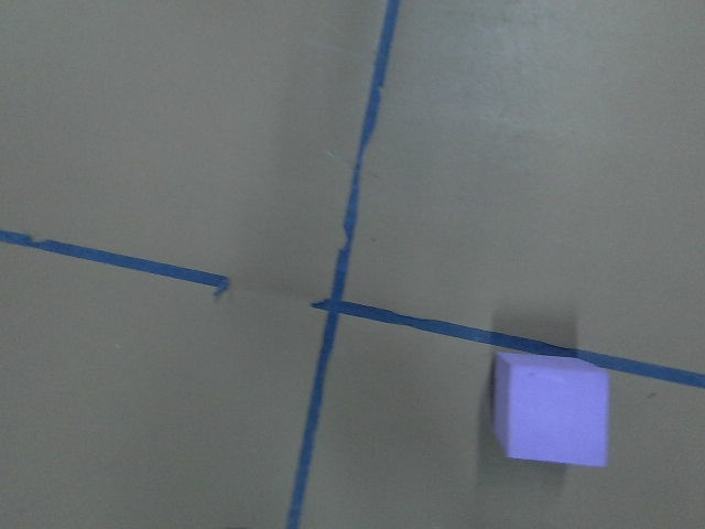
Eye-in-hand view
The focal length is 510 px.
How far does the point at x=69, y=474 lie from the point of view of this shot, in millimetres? I'd estimate 425 millimetres.
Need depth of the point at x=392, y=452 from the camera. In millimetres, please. About 396 millimetres.
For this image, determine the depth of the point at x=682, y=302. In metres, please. 0.376 metres.
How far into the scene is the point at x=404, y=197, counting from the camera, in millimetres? It's 401 millimetres away.
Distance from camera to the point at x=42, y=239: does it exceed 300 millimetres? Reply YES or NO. YES
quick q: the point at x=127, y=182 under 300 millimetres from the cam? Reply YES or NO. NO
